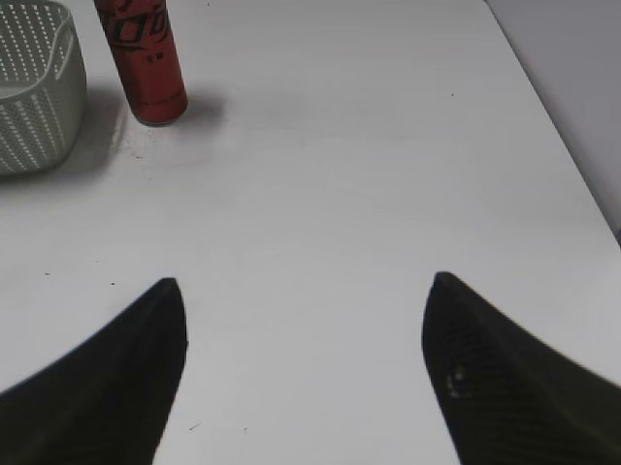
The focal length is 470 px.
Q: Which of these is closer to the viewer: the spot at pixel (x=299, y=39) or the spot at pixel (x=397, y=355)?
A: The spot at pixel (x=397, y=355).
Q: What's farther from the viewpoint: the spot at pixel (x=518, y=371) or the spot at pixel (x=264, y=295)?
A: The spot at pixel (x=264, y=295).
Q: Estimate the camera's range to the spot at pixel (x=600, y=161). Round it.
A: 45 centimetres.
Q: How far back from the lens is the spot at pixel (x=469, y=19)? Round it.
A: 61 centimetres.
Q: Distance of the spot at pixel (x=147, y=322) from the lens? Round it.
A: 9 centimetres.
